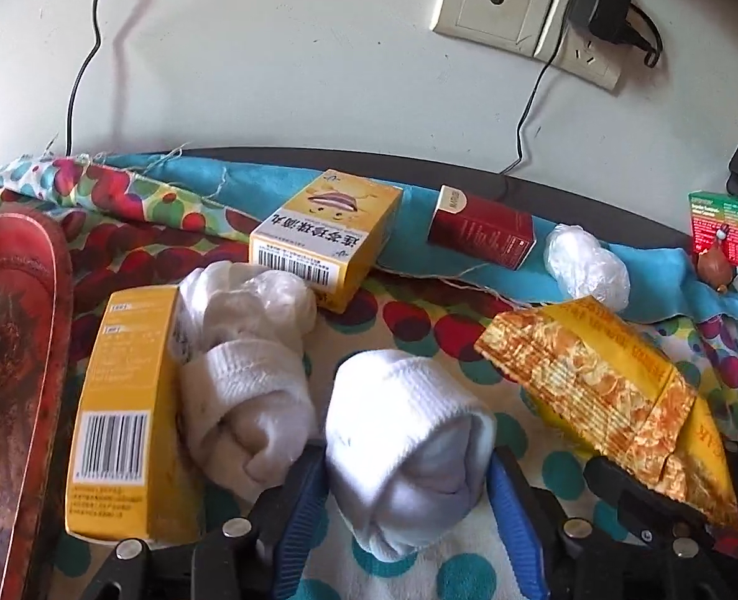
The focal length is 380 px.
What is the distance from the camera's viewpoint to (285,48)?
255 millimetres

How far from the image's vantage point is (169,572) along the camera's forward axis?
2.35 inches

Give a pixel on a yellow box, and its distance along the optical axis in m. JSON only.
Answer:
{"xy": [120, 414], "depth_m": 0.090}

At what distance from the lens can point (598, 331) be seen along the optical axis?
0.099 m

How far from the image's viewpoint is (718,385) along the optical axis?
0.175 metres

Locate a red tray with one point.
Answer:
[21, 420]

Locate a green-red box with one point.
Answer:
[730, 230]

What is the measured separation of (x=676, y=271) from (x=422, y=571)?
280mm

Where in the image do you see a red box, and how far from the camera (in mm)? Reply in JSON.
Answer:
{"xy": [481, 227], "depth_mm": 215}

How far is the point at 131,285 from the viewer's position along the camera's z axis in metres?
0.187

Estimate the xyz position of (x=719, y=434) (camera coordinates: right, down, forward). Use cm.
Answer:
(11.0, 3.8, 7.6)

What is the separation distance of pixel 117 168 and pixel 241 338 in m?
0.209

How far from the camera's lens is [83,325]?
0.544ft

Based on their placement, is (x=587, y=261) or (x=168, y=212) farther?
(x=168, y=212)

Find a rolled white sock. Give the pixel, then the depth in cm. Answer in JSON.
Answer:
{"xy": [406, 439], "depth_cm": 9.0}

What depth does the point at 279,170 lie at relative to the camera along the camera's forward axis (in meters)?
0.253

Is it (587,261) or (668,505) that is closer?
(668,505)

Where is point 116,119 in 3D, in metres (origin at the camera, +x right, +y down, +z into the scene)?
(-0.242, -0.180, 0.276)

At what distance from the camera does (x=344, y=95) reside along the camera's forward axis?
0.944ft

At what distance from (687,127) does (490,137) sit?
0.738 ft

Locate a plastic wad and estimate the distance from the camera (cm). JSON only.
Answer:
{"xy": [584, 267], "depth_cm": 19.3}

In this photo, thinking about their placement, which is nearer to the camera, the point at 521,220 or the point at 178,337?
the point at 178,337

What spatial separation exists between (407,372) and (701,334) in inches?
11.23
